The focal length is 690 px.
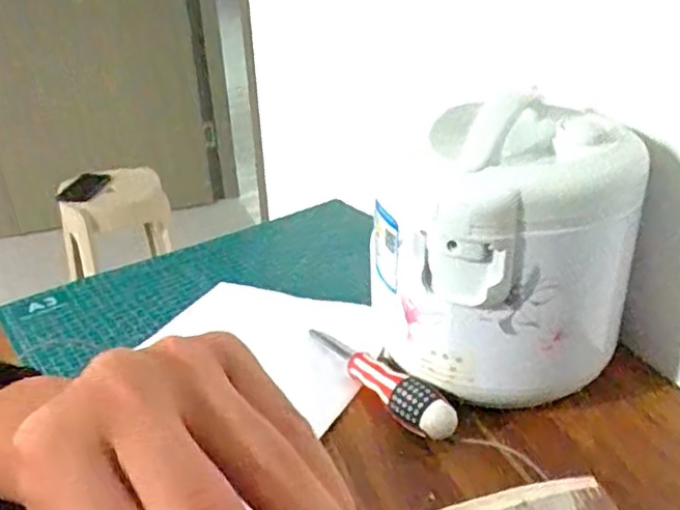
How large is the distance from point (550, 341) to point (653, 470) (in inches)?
5.16

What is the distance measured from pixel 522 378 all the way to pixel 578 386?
66 millimetres

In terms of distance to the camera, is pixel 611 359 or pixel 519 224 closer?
pixel 519 224

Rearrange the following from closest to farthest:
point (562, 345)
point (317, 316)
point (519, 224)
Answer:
1. point (519, 224)
2. point (562, 345)
3. point (317, 316)

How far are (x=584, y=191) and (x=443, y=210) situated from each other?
0.097 metres

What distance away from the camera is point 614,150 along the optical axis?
1.552 ft

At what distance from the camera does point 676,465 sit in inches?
20.30

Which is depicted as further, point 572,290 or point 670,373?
point 670,373

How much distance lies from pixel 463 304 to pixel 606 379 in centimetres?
16.2

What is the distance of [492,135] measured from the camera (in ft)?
1.561

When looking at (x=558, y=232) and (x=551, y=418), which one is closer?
(x=558, y=232)

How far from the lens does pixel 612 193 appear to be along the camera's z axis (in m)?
0.463

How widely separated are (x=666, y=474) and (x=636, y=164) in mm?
234

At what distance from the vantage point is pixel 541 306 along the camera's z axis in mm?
483

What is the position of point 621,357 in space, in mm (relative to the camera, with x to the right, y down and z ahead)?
(234, 85, 569)

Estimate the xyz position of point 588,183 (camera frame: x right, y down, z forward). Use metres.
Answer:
(0.165, -0.047, 0.455)

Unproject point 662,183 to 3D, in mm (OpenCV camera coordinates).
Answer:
(246, -54, 523)

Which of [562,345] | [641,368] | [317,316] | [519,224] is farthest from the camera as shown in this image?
[317,316]

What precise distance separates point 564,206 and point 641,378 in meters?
0.196

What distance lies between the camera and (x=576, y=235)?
0.465 meters

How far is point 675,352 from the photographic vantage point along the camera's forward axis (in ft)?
1.848

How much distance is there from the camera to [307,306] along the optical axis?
0.689 metres

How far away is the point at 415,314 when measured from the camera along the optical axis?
524 millimetres
